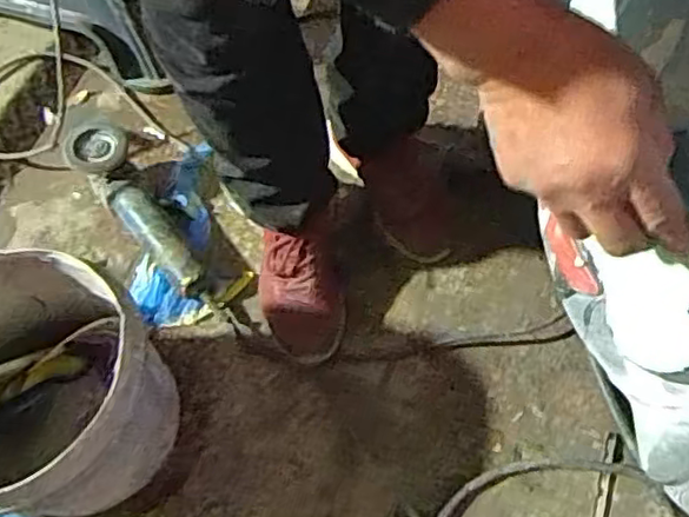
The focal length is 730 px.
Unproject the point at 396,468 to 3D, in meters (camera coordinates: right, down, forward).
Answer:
(0.068, 0.262, 0.930)

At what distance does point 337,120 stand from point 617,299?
20.31 inches

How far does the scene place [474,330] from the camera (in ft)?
3.274

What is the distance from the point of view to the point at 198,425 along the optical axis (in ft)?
3.224

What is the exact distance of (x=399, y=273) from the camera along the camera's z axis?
3.428ft

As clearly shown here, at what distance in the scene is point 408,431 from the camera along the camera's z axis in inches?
37.32

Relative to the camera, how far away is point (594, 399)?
93.2cm

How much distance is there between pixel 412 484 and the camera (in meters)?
0.919

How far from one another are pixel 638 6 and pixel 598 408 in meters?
0.605

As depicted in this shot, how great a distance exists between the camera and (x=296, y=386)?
3.232 feet

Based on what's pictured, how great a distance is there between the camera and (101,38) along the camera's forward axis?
116.7 cm

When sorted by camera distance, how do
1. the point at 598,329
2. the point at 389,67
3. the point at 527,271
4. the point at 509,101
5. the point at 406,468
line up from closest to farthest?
the point at 509,101 → the point at 598,329 → the point at 389,67 → the point at 406,468 → the point at 527,271

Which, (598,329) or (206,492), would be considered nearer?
(598,329)

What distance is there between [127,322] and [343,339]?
0.322 meters

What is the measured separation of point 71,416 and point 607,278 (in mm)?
631

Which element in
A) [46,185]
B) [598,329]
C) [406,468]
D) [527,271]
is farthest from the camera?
[46,185]

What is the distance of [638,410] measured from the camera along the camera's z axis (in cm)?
57.7

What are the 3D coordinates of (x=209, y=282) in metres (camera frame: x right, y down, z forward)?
(-0.183, 0.031, 1.046)

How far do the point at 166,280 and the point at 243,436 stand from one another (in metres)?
0.246

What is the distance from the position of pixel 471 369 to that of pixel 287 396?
24.5 cm

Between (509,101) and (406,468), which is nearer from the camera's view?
(509,101)

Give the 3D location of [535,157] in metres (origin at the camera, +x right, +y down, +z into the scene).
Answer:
(0.105, -0.055, 0.388)
